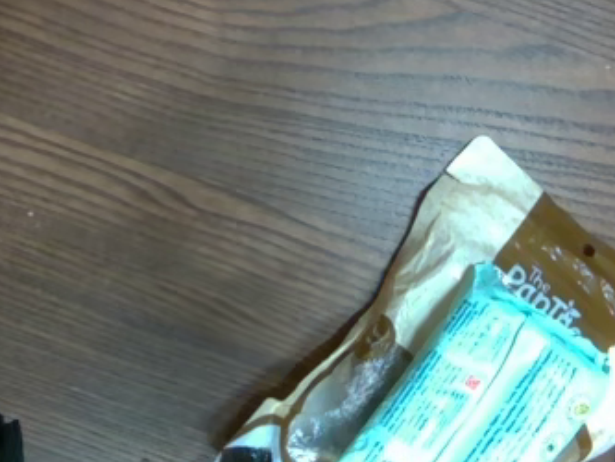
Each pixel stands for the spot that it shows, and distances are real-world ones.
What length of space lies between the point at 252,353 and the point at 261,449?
0.153ft

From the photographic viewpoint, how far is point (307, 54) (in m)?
0.294

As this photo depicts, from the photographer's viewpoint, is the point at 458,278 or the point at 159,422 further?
the point at 159,422

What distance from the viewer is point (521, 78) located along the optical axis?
29.8 centimetres

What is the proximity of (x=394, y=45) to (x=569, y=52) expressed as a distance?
3.45 inches

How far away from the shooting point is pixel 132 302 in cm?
29.9

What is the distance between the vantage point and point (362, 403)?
10.55 inches

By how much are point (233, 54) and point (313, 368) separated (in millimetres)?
161

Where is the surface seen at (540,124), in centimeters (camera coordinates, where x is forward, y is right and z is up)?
(30.0, 11.6, 5.3)

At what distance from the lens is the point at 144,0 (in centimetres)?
29.0

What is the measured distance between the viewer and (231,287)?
300 mm

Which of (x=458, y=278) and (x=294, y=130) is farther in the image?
(x=294, y=130)

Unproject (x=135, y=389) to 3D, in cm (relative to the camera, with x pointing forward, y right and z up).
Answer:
(30.2, -8.7, -8.0)

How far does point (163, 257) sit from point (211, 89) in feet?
0.283

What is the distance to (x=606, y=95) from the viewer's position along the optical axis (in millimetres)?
300

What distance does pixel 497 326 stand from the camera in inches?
10.14

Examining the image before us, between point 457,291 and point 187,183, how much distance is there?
0.138m

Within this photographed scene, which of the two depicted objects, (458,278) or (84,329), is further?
(84,329)

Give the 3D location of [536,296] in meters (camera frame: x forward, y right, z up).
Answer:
(0.278, 0.106, -0.030)

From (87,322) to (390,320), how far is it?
150 mm

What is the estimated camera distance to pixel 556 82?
299 millimetres
